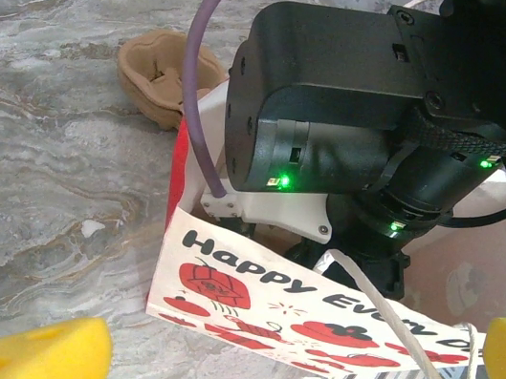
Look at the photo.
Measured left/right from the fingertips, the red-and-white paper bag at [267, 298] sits 1.7 centimetres to the left.
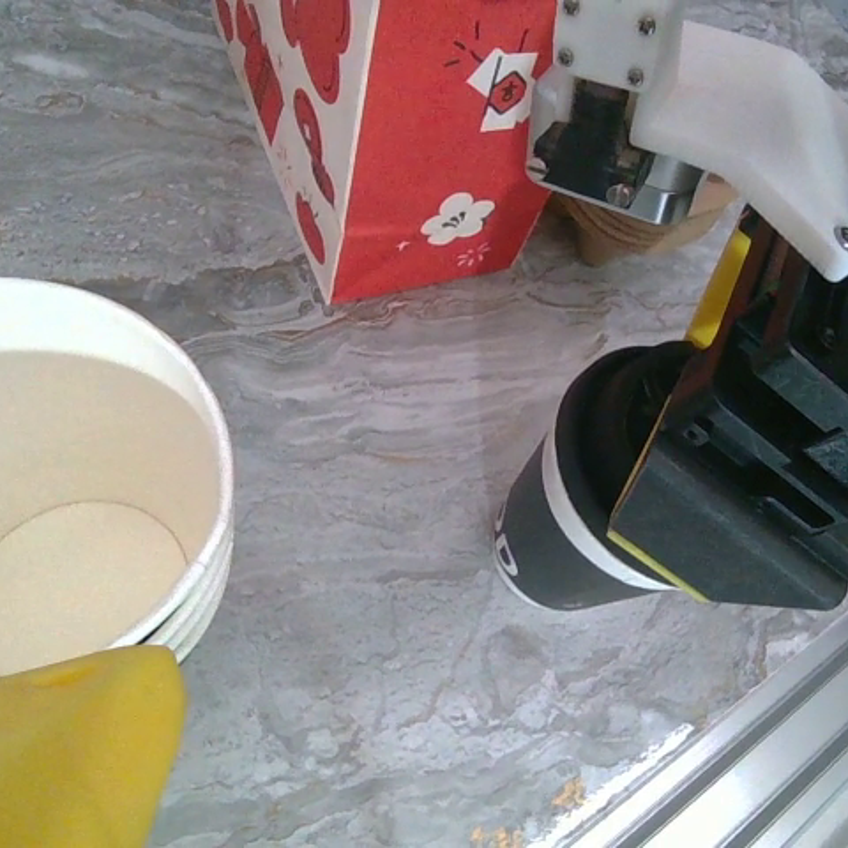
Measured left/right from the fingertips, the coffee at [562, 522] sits 1.2 centimetres to the right.
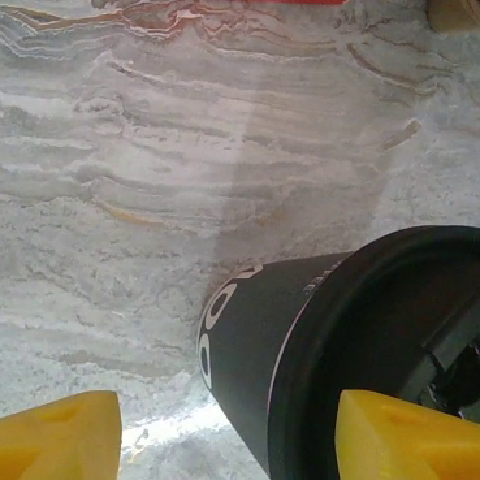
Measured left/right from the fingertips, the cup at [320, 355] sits 1.8 centimetres to the right.
